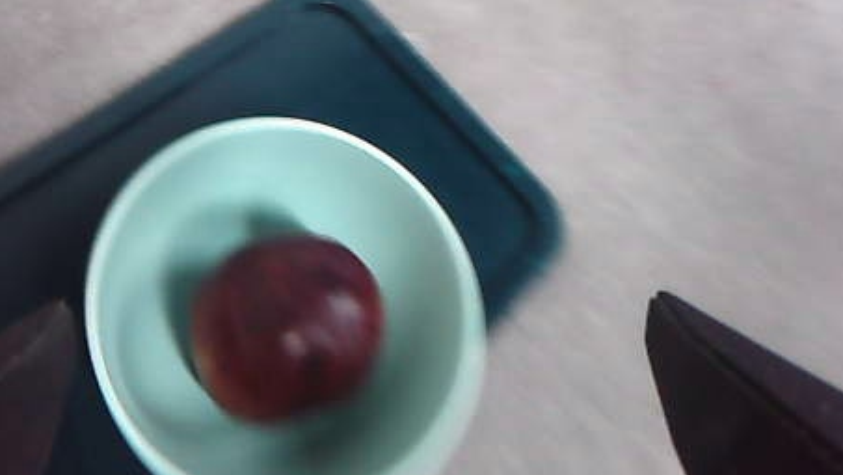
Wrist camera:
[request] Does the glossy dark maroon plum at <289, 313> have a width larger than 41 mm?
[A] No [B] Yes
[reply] B
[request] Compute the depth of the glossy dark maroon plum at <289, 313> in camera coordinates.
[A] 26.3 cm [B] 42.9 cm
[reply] A
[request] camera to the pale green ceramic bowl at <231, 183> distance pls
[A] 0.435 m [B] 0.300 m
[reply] B
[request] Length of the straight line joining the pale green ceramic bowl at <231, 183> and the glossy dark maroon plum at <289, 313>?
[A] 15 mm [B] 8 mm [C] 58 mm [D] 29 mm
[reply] C
